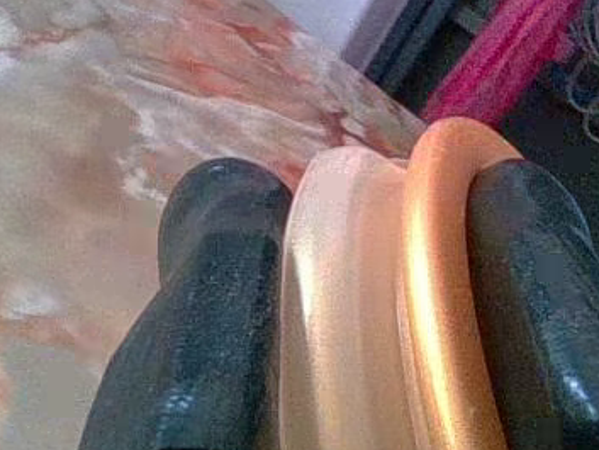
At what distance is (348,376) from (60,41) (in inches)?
15.83

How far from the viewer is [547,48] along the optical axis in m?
0.697

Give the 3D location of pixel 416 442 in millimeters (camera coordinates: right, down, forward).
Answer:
(11, 21, 68)

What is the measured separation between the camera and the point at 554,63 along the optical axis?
777 millimetres

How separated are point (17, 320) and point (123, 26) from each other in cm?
28.3

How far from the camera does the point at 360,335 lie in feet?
0.242

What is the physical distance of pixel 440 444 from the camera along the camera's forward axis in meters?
0.066

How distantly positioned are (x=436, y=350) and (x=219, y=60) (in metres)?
0.472

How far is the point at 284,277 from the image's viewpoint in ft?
0.266

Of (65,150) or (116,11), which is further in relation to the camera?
(116,11)

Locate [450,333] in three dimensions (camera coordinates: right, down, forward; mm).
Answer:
(15, 11, 70)

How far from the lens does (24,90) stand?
0.365 m

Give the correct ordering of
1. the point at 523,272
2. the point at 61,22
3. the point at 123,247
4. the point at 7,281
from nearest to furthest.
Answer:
the point at 523,272 → the point at 7,281 → the point at 123,247 → the point at 61,22

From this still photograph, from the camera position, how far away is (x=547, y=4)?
2.197ft

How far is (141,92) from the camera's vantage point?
0.422 meters

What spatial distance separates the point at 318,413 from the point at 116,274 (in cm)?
23.8

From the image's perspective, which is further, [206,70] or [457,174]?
[206,70]

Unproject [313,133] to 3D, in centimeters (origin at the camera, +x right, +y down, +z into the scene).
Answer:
(1.0, -6.7, 49.8)

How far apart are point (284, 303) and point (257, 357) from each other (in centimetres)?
1.2

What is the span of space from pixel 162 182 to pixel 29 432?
0.527ft

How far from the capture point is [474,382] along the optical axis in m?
0.069

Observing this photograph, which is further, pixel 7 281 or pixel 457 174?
pixel 7 281

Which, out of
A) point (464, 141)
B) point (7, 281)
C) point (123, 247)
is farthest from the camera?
point (123, 247)
